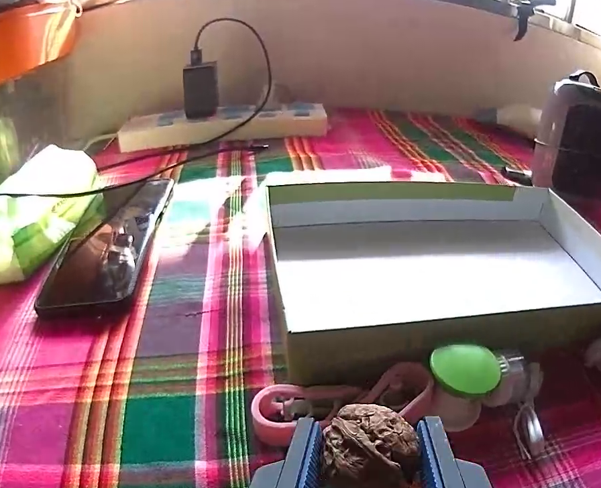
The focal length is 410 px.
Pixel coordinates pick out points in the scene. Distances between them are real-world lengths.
Between pixel (173, 9) and pixel (579, 291), the distance is 0.586 metres.
The camera sees the phone at pixel (104, 255) at a depth of 0.272 metres.
Of the brown walnut at pixel (369, 449) and pixel (596, 417), the camera is closer to the brown walnut at pixel (369, 449).
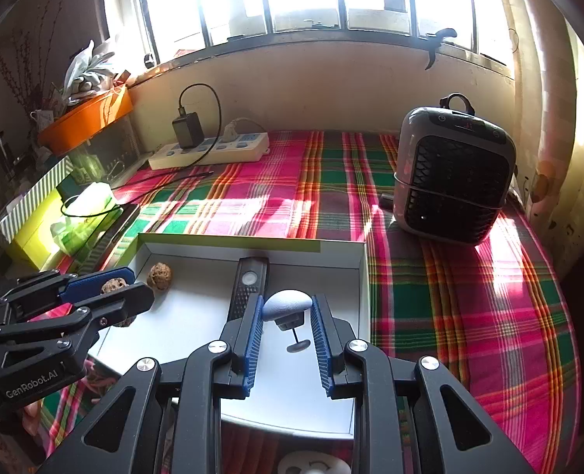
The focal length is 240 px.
Between pixel (475, 348) and the small grey heater at pixel (455, 174), the distance is 0.147 metres.
The camera sees the small grey heater at pixel (455, 174) at a depth of 0.164 metres.
Of pixel (424, 407) and the plaid-covered tabletop at pixel (461, 291), the camera is closer to pixel (424, 407).
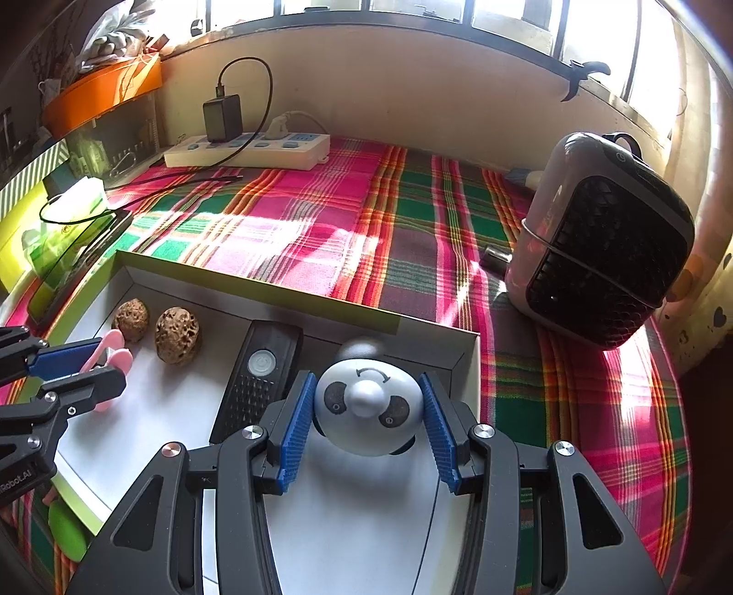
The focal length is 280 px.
Between pixel (545, 463) and the white panda-face ball at pixel (367, 408), the distance is 0.066 metres.
The camera sees the white panda-face ball at pixel (367, 408) at a depth of 0.100 metres.
Of pixel (311, 218) and pixel (259, 97), the camera is closer to pixel (311, 218).
